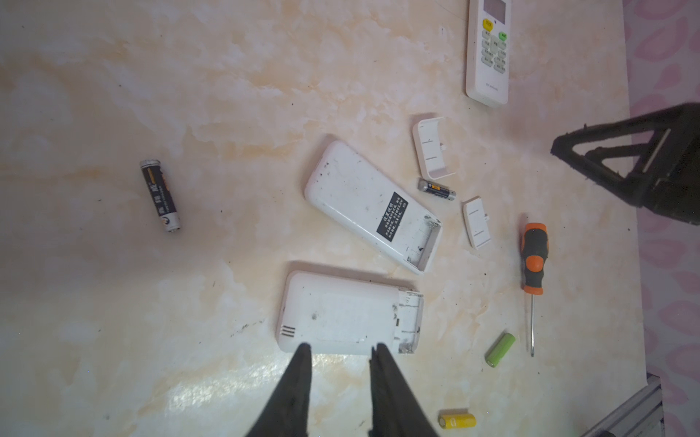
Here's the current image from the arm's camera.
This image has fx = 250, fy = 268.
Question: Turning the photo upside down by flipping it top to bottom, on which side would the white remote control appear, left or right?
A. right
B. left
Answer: A

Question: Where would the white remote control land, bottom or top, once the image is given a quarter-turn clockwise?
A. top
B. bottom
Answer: B

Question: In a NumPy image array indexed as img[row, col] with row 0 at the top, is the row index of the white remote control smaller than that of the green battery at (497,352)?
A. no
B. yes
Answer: B

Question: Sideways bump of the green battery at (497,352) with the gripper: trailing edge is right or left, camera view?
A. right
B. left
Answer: B

